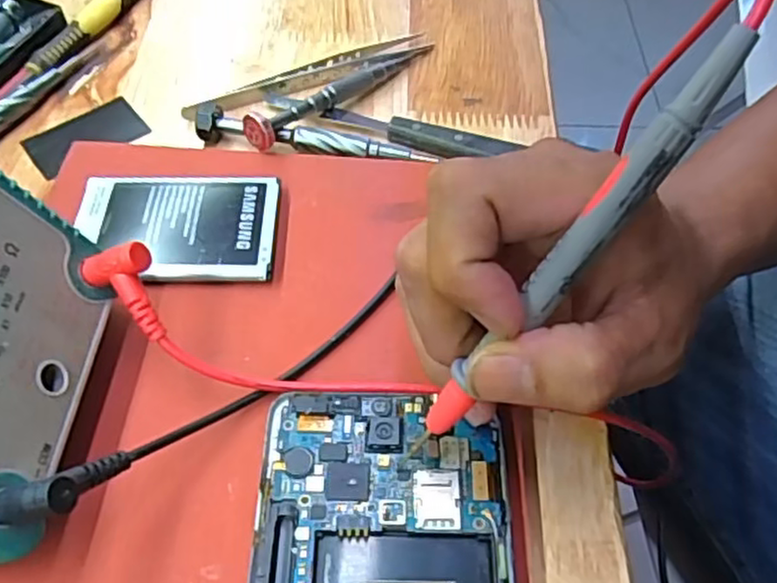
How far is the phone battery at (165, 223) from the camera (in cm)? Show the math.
Edges: (73, 224), (277, 224)
Physical span ≈ 8.1 cm
Span in pixels = 277 - 73 = 204 px
Focal length ≈ 690 px
Distance from the camera = focal length × physical span / span in pixels = 690 × 8.1 / 204 = 27.4 cm
